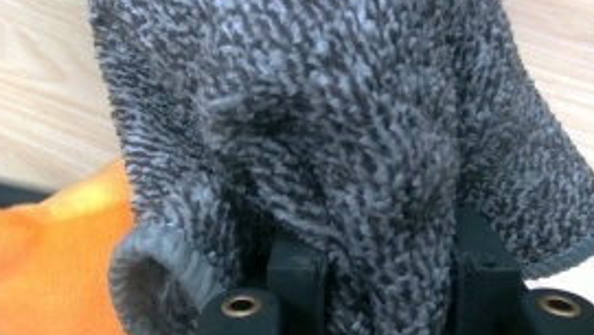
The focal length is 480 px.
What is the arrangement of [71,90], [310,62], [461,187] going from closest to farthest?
[310,62], [461,187], [71,90]

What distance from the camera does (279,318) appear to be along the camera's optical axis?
7.1 cm

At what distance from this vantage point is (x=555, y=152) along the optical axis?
10.6cm

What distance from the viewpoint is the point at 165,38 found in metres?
0.09

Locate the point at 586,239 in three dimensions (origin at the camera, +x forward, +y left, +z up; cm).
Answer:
(10.9, -7.0, -1.7)

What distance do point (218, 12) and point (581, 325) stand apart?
0.235 feet

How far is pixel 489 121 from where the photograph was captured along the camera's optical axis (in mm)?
93

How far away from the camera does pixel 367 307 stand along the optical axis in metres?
0.08

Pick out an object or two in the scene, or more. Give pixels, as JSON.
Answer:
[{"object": "orange plush", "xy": [44, 266]}]

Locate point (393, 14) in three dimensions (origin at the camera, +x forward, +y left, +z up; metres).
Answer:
(0.072, -0.015, 0.023)

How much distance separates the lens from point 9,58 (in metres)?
0.34

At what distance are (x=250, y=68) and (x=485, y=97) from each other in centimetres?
4.8

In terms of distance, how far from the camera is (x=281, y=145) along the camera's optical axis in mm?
78

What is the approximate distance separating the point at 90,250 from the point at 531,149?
109 millimetres

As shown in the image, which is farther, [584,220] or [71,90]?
[71,90]

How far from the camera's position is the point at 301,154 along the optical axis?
0.255ft

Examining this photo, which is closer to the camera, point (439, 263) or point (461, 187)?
point (439, 263)

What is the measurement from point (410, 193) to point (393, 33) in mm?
24
